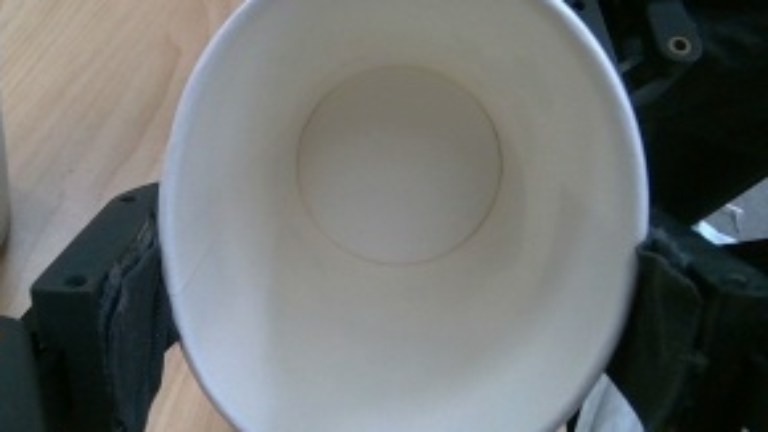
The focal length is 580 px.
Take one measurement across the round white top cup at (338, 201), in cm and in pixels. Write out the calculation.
Actual size ≈ 7.0 cm
Endpoints: (168, 162), (635, 270)
Size in pixels = √((635 - 168)² + (270 - 162)²) = 479 px
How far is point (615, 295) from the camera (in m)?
0.084
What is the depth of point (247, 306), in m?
0.100
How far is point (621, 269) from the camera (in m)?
0.084
